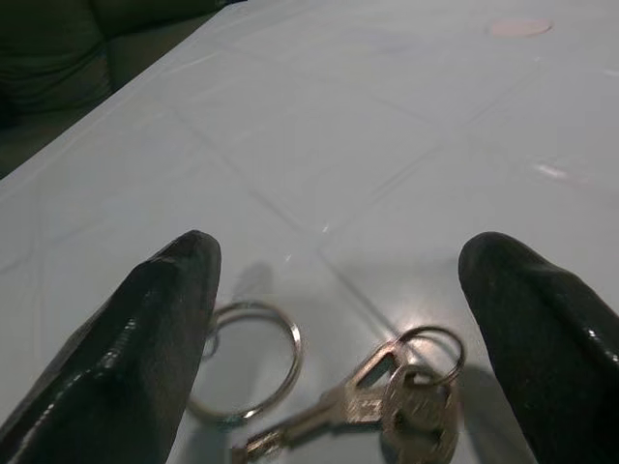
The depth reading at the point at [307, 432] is 10.6 centimeters.
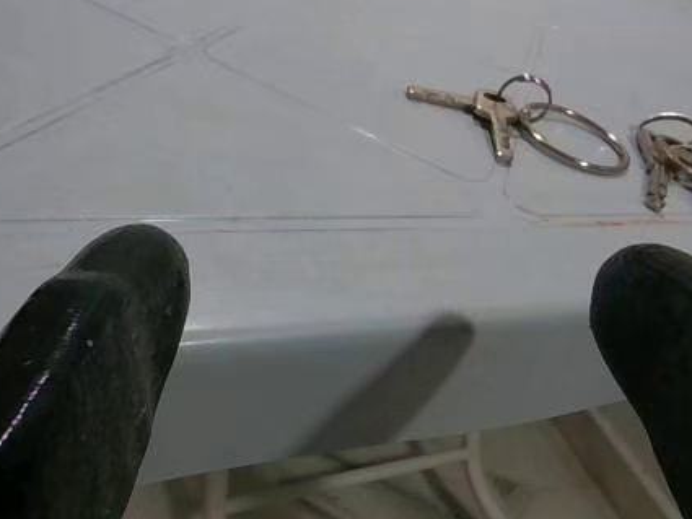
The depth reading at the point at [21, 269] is 12.0 centimeters.
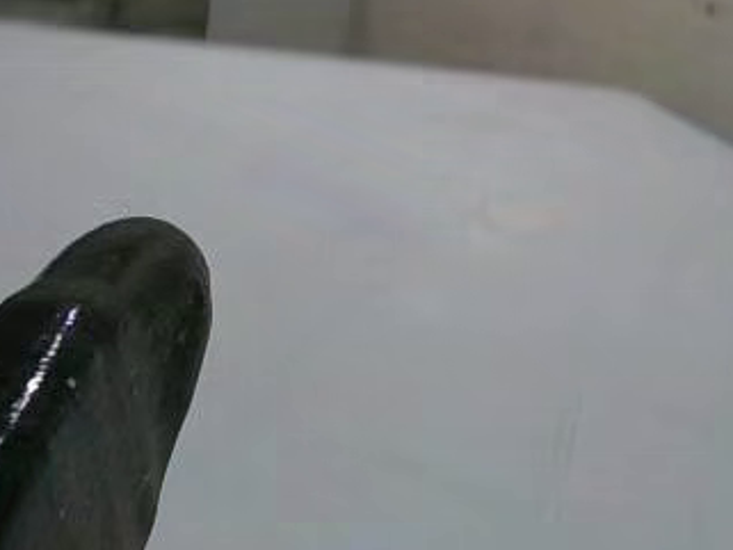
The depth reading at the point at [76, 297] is 7.9 centimeters.
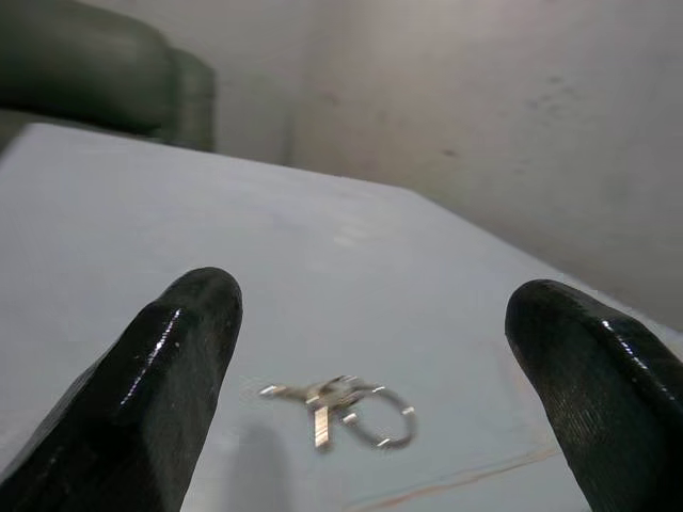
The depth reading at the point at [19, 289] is 25.5 centimeters.
